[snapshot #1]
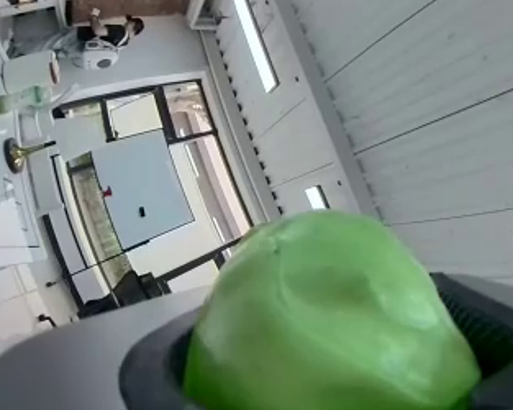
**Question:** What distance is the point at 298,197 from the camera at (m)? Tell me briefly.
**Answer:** Approximately 3.19 m.

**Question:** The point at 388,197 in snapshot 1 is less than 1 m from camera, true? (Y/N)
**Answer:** N

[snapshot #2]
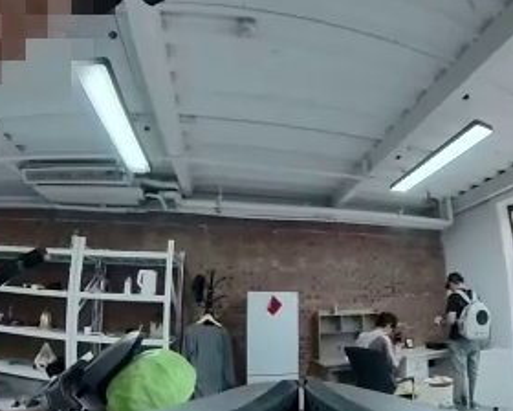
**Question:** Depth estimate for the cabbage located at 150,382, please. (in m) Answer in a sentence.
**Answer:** That's 0.22 m.

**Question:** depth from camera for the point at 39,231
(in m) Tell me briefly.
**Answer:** Close to 3.36 m.

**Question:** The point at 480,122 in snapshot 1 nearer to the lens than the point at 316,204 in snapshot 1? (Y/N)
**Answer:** Y

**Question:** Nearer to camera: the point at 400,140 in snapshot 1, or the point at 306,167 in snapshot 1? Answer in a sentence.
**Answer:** The nearer one is the point at 400,140 in snapshot 1.

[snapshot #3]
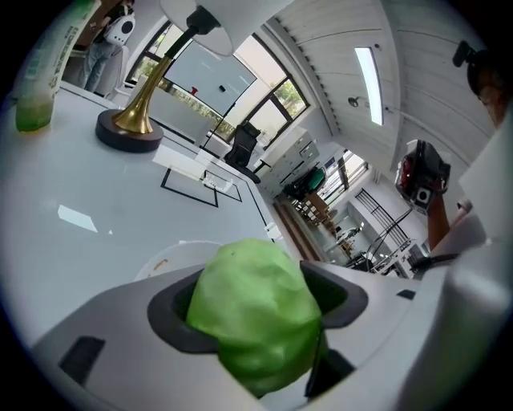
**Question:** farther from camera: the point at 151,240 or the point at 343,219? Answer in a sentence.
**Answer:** The point at 343,219 lies farther out.

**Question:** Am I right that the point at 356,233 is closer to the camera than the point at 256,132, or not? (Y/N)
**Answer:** N

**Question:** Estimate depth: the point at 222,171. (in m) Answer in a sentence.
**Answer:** The depth is 0.33 m.

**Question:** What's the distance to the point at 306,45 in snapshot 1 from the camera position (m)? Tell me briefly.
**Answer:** About 1.98 m from the camera.

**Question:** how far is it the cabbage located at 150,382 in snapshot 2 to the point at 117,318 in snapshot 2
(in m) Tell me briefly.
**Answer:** Roughly 3.40 m.

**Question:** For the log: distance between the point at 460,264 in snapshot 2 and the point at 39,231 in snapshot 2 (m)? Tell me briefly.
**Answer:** approx 5.98 m

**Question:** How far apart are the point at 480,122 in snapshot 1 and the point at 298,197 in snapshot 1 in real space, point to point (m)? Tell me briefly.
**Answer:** 2.34 m

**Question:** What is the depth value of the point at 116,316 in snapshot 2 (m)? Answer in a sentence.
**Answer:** I'd estimate 3.02 m.

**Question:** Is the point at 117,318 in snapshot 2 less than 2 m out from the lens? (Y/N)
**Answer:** N

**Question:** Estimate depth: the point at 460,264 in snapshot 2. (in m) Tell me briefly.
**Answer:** Around 3.36 m.

